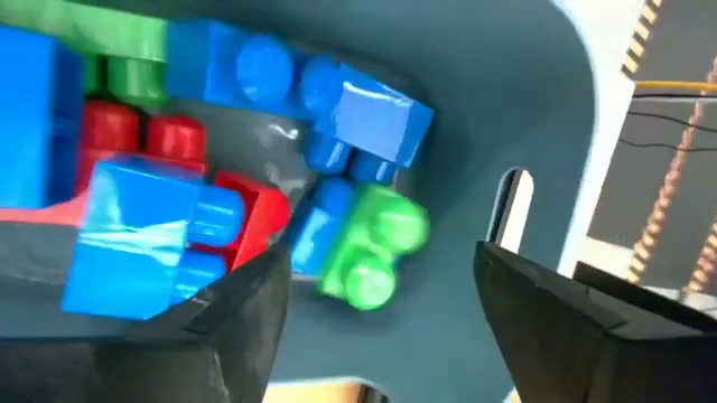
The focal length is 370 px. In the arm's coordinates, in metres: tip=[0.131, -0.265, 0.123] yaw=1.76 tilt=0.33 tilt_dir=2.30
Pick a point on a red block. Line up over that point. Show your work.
Red block: pixel (267, 205)
Where the gripper would land: (326, 199)
Offset right in the picture: about -0.032 m
Offset up in the picture: about 0.001 m
Picture right, in the arm's axes = (cos(yaw), sin(yaw)) = (cos(1.76), sin(1.76)) = (-0.188, 0.982)
Picture up, in the arm's axes = (-sin(yaw), cos(yaw)) = (-0.982, -0.188)
Move = offset right * picture right + offset up * picture up = -0.032 * (-0.188, 0.982) + 0.001 * (-0.982, -0.188) = (0.005, -0.032) m
Goal = tip + move = (0.131, -0.265) + (0.005, -0.032) = (0.136, -0.297) m
Distance to move = sqrt(0.005^2 + (-0.032)^2) = 0.032 m
Lined up to begin with (within 0.02 m)? 0.032 >= 0.02, so no
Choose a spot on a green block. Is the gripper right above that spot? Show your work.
Green block: pixel (384, 234)
Where the gripper would land: (326, 199)
Offset right in the picture: about 0.024 m
Offset up in the picture: about -0.015 m
Picture right, in the arm's axes = (cos(yaw), sin(yaw)) = (cos(1.76), sin(1.76)) = (-0.188, 0.982)
Picture up, in the arm's axes = (-sin(yaw), cos(yaw)) = (-0.982, -0.188)
Move = offset right * picture right + offset up * picture up = 0.024 * (-0.188, 0.982) + (-0.015) * (-0.982, -0.188) = (0.010, 0.026) m
Goal = tip + move = (0.131, -0.265) + (0.010, 0.026) = (0.141, -0.239) m
Distance to move = sqrt(0.010^2 + 0.026^2) = 0.028 m
Lined up (within 0.02 m)? 0.028 >= 0.02, so no
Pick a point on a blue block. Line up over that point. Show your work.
Blue block: pixel (40, 67)
Where the gripper would land: (326, 199)
Offset right in the picture: about -0.109 m
Offset up in the picture: about 0.060 m
Picture right, in the arm's axes = (cos(yaw), sin(yaw)) = (cos(1.76), sin(1.76)) = (-0.188, 0.982)
Picture up, in the arm's axes = (-sin(yaw), cos(yaw)) = (-0.982, -0.188)
Move = offset right * picture right + offset up * picture up = -0.109 * (-0.188, 0.982) + 0.060 * (-0.982, -0.188) = (-0.038, -0.118) m
Goal = tip + move = (0.131, -0.265) + (-0.038, -0.118) = (0.093, -0.383) m
Distance to move = sqrt((-0.038)^2 + (-0.118)^2) = 0.124 m
Lined up to begin with (within 0.02 m)? 0.124 >= 0.02, so no
